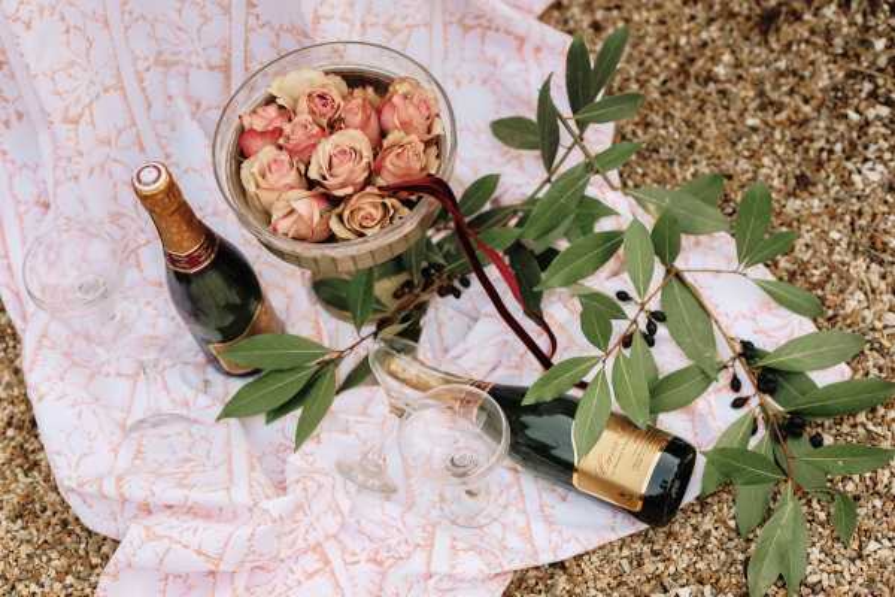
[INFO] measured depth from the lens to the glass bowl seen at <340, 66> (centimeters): 134
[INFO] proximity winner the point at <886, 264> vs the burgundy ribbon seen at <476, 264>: burgundy ribbon seen at <476, 264>
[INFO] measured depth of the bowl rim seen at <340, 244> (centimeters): 126
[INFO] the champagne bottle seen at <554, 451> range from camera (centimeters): 144
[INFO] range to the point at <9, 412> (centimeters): 158
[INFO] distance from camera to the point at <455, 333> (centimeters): 155
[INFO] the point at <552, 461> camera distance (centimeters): 144
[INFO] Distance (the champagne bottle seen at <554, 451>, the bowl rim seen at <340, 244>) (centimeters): 32
